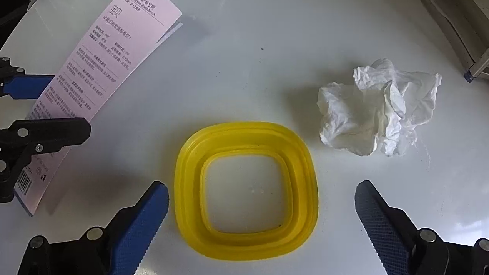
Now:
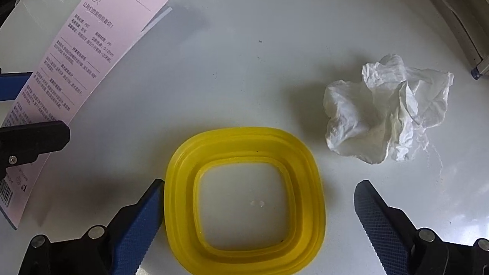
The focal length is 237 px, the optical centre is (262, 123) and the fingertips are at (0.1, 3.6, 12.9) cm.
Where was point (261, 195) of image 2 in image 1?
[260, 184]
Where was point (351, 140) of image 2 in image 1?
[344, 135]
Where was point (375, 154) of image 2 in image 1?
[365, 147]
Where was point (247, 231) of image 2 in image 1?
[248, 216]
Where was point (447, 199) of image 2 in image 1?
[441, 194]
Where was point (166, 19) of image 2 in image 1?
[177, 31]
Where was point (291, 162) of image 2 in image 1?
[288, 154]
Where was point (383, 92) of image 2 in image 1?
[374, 93]
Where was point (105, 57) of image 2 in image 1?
[124, 64]
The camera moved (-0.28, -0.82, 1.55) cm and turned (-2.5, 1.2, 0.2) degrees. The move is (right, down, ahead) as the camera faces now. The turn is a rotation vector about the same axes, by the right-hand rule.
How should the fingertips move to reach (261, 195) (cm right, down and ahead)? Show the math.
Match in image 1: (260, 184)
Lens distortion: small
Without the rotation = (260, 184) rotated by (2.5, -1.2, -0.2) degrees = (255, 173)
Parallax in y = 173 - 195 = -22 px
Pixels from centre = 173 - 123 = 50 px
Depth = (focal length * move down - pixels from centre * move ahead) / parallax = (237 * (-0.82) - 50 * 1.55) / (-22) = (-194.34 - 77.5) / (-22) = -271.84 / (-22) = 12.4 cm
Right of the camera = (x - centre x) * depth / focal length = (261 - 262) * 12.4 / 237 = -0.1 cm
Down from the camera = (y - centre y) * depth / focal length = (195 - 123) * 12.4 / 237 = 3.8 cm
Offset = (right, down, depth) - fingertips = (-0.1, 3.8, 12.4) - (0.1, 3.6, 12.9) = (-0.2, 0.2, -0.5) cm
Would the fingertips close on that exact spot? yes
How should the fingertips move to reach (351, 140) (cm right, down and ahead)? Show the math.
Match in image 1: (344, 135)
Lens distortion: small
Without the rotation = (344, 135) rotated by (2.5, -1.2, -0.2) degrees = (338, 124)
Parallax in y = 124 - 140 = -16 px
Pixels from centre = 124 - 123 = 1 px
Depth = (focal length * move down - pixels from centre * move ahead) / parallax = (237 * (-0.82) - 1 * 1.55) / (-16) = (-194.34 - 1.55) / (-16) = -195.89 / (-16) = 12.2 cm
Right of the camera: about 4.8 cm
Down from the camera: about 0.9 cm
Offset = (right, down, depth) - fingertips = (4.8, 0.9, 12.2) - (0.1, 3.6, 12.9) = (4.7, -2.7, -0.7) cm
Would the fingertips close on that exact spot? no
